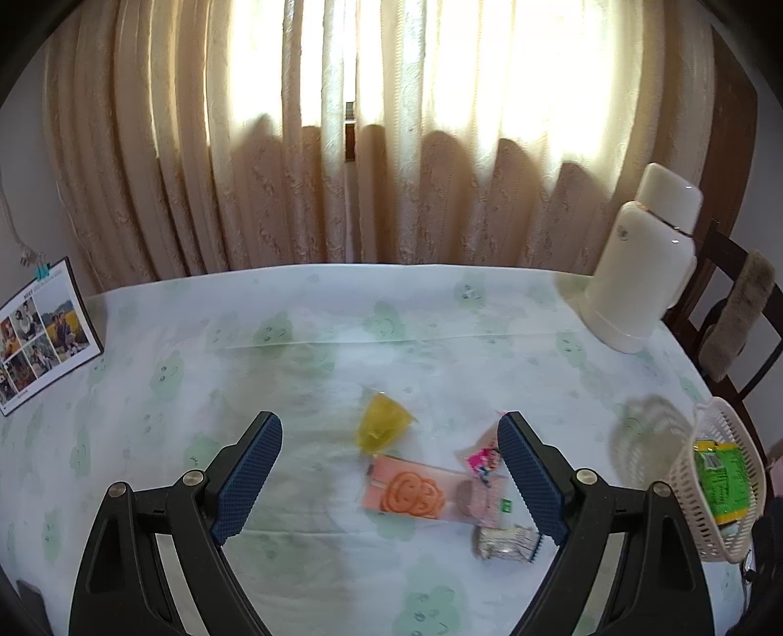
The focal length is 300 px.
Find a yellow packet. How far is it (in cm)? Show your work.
Position in the image: (382, 428)
Edges: (362, 415), (397, 439)
Apparent span = sqrt((397 - 362)^2 + (439 - 415)^2) = 42 px
Actual span: about 3.3 cm
Depth = focal length * actual span / apparent span = 300 * 3.3 / 42 = 23.6 cm
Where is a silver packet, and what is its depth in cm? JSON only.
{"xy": [509, 540], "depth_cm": 16.4}
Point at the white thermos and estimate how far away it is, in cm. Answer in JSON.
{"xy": [641, 263], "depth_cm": 25.6}
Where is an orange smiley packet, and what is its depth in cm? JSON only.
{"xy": [408, 491], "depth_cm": 19.8}
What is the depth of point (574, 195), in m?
0.79
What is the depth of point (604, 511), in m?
0.05
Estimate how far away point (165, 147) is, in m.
0.50
